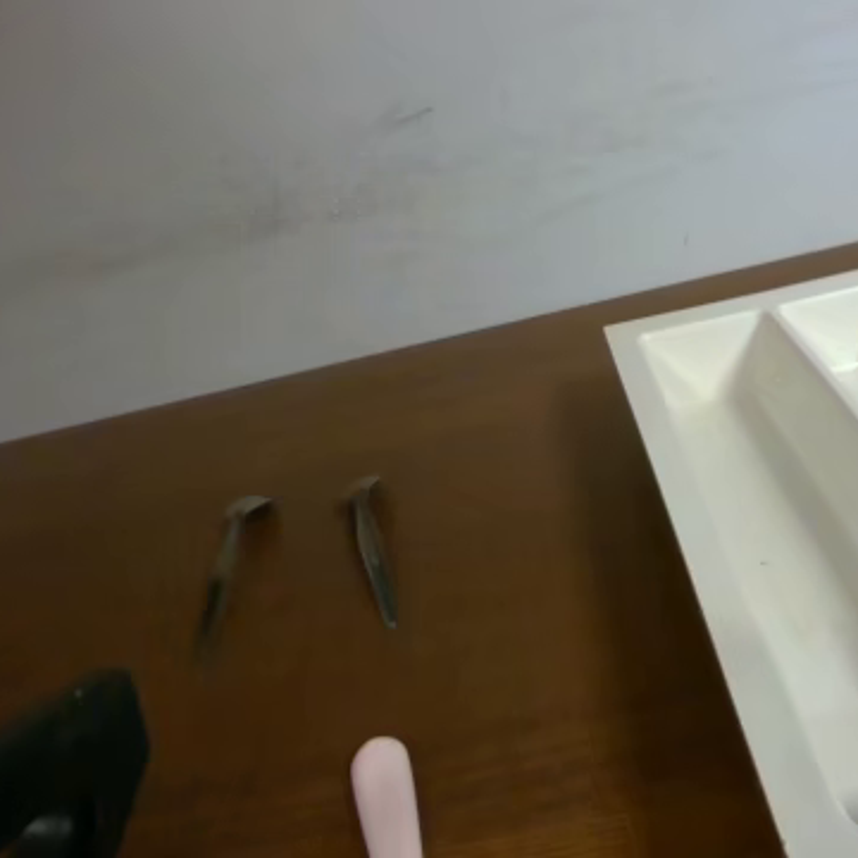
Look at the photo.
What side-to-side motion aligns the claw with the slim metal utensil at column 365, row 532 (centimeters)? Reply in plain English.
To line the gripper up with the slim metal utensil at column 365, row 532, it needs to move 8.2 centimeters to the left.

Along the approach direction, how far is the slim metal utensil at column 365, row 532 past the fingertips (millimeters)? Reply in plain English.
Moving straight along its axis, the tool tip reaches the level of the slim metal utensil at column 365, row 532 after 284 millimeters.

